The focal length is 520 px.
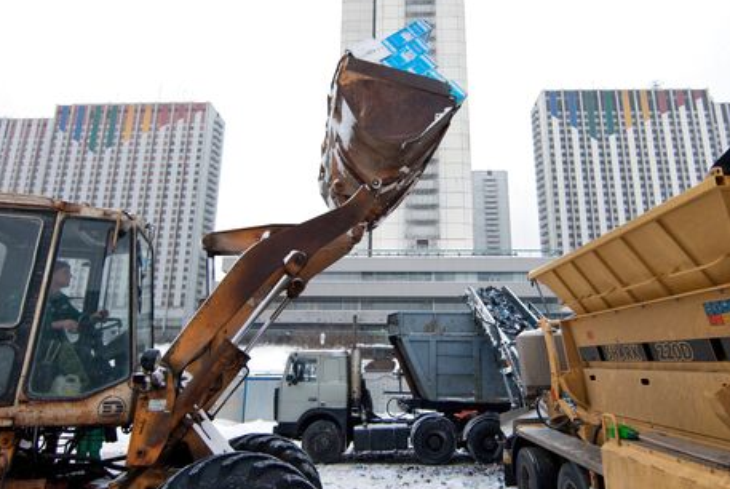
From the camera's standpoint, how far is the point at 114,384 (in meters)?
3.59

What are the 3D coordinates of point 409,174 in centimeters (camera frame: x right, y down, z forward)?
(34, -54, 401)

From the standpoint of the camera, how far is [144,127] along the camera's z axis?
70.4 metres

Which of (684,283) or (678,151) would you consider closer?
(684,283)

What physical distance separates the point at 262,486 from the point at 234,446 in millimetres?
1779

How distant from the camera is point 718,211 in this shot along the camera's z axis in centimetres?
324

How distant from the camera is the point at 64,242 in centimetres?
366

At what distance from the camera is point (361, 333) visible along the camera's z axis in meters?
53.6

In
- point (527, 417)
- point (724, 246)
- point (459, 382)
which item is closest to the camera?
point (724, 246)

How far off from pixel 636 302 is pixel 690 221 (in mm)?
1317

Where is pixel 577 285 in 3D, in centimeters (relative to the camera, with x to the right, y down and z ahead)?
(213, 40, 542)

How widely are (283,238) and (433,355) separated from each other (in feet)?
27.5

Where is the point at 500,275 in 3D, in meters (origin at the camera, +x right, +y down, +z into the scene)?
(15.32, 3.46, 60.39)

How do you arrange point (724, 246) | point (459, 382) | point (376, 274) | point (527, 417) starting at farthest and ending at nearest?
point (376, 274)
point (459, 382)
point (527, 417)
point (724, 246)

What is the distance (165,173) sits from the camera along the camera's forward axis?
68.1 meters

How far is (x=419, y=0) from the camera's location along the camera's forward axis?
73246mm

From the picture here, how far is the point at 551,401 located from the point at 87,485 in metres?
5.08

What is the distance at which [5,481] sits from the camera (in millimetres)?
3400

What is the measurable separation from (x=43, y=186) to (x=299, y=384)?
2772 inches

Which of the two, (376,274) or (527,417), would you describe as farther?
(376,274)

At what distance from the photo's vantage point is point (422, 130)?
369 centimetres

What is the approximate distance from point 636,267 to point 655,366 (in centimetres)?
87

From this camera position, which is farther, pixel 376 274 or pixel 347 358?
pixel 376 274
